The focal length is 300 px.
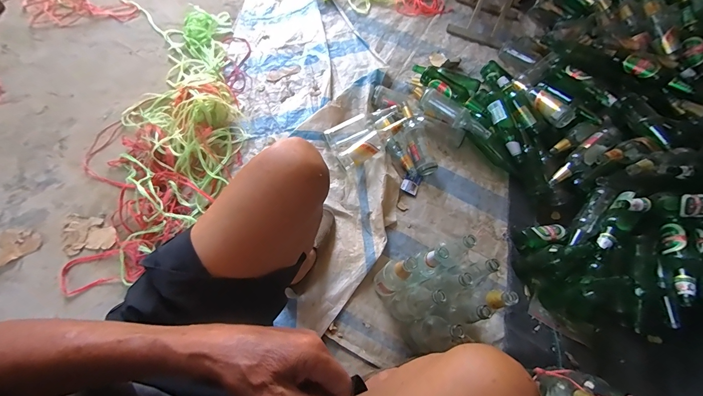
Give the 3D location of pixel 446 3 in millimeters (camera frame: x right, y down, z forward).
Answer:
(493, -1012, 1557)

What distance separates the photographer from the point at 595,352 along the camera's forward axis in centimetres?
91.8

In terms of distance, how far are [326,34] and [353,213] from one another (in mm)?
867

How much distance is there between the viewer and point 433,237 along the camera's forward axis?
94.5cm

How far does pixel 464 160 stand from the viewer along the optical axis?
1108 mm

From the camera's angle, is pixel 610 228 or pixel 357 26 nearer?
pixel 610 228

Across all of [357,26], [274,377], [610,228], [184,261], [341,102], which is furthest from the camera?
[357,26]

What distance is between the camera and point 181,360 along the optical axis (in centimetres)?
25.0

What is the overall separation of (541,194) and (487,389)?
2.884 ft

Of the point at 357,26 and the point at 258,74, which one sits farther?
the point at 357,26

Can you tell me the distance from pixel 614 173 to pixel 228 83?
1397 mm

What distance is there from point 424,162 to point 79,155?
1.168 metres

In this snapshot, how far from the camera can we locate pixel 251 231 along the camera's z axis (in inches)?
14.98

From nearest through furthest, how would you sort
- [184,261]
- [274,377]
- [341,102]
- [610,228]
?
[274,377] → [184,261] → [610,228] → [341,102]

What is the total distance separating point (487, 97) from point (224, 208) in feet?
3.426

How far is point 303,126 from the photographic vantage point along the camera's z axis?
1.051 m

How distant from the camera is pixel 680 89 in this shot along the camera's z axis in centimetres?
108.2

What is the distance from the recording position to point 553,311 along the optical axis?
922mm

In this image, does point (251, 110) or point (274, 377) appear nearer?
point (274, 377)

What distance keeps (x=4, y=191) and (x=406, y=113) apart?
133.5 cm

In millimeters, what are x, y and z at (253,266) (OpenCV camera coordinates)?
(-128, 89, 391)

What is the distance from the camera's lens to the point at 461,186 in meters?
1.058

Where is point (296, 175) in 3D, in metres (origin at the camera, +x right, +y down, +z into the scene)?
(-0.071, -0.028, 0.384)
